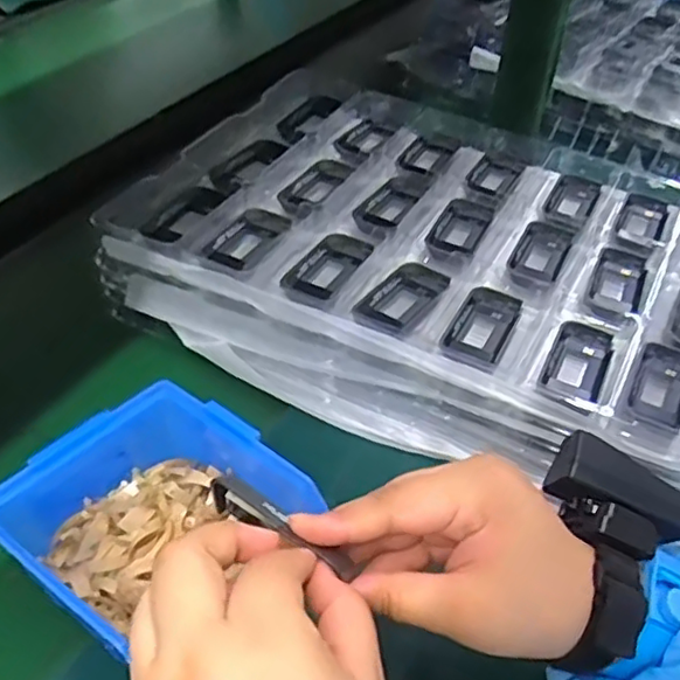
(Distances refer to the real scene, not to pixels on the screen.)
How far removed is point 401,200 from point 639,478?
0.325 m

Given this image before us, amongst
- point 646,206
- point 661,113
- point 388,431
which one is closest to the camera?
point 388,431

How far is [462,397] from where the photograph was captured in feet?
1.431

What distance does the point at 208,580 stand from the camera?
233mm

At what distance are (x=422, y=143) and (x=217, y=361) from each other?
0.272 meters

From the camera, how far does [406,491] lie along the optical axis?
279 mm

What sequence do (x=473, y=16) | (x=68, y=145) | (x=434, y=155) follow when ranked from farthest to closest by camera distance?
(x=68, y=145), (x=473, y=16), (x=434, y=155)

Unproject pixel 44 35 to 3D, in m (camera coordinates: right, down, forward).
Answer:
(-0.460, -0.471, 1.251)

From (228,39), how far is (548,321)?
0.943 metres

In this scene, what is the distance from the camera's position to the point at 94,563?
35.7cm

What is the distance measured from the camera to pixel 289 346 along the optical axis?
48.5 centimetres

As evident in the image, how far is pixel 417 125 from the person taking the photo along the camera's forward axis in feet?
2.159

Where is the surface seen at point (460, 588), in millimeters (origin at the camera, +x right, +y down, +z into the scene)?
(49, 101, 269)

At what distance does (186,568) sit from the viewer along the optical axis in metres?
0.233

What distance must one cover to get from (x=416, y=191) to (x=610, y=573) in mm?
370

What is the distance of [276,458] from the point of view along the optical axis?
0.371 m

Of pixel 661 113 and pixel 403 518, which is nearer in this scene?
pixel 403 518

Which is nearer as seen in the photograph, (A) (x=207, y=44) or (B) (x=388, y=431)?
(B) (x=388, y=431)

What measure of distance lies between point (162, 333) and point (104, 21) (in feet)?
3.168

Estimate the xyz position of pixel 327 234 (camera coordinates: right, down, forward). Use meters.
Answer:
(-0.006, -0.075, 0.536)

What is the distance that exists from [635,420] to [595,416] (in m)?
0.025

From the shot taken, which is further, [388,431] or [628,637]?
[388,431]

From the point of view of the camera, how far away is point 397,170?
23.54 inches
